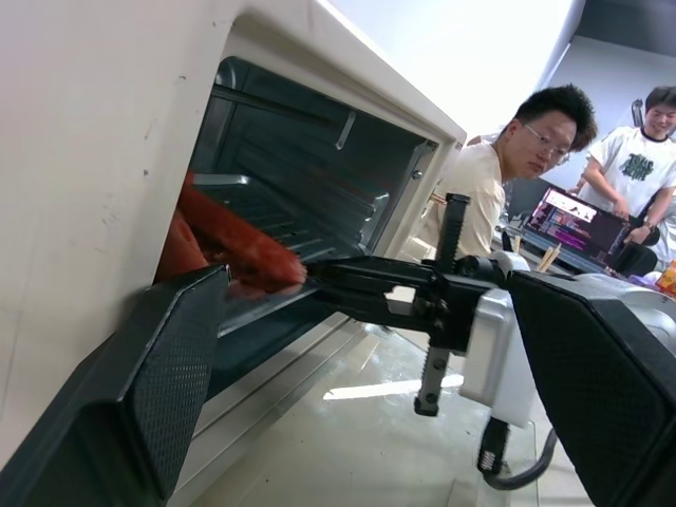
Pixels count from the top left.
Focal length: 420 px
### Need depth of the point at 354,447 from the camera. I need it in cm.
26.1cm

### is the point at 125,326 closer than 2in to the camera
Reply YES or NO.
NO

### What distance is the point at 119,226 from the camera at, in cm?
8.2cm

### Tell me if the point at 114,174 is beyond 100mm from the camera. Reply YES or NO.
NO

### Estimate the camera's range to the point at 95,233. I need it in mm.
81mm

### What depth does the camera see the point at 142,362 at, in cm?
6.2cm

